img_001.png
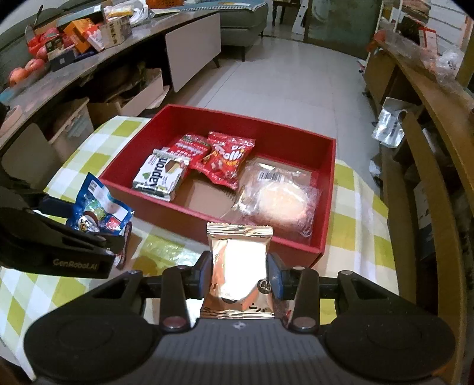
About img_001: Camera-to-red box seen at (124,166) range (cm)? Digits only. 28.6
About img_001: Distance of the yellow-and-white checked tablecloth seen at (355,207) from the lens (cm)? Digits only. 31.0
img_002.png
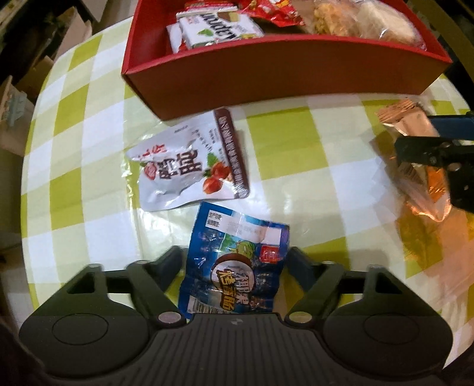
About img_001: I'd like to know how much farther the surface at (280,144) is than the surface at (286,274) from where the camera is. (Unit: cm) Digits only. 23.3
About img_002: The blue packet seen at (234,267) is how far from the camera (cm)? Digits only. 14.1
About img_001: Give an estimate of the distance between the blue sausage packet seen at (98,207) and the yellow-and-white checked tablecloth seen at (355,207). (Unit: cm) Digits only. 34.3
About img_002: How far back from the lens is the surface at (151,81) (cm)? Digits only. 12.3
